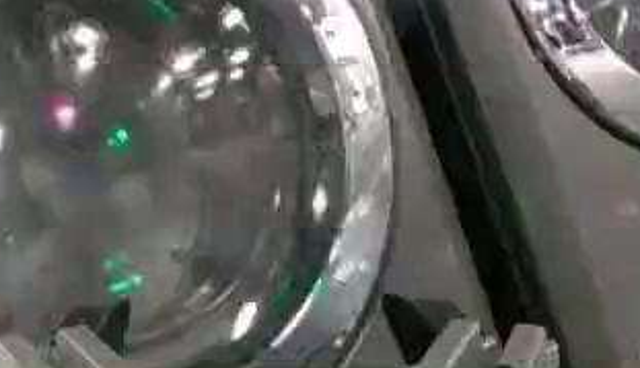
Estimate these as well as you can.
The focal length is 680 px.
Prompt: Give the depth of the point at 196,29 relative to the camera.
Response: 627 mm

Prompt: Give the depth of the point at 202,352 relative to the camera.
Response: 587 mm

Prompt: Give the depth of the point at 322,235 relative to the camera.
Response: 655 mm

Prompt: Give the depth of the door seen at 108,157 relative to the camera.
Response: 572 mm

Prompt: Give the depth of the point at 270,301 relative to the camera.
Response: 631 mm

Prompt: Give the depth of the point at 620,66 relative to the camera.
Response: 925 mm

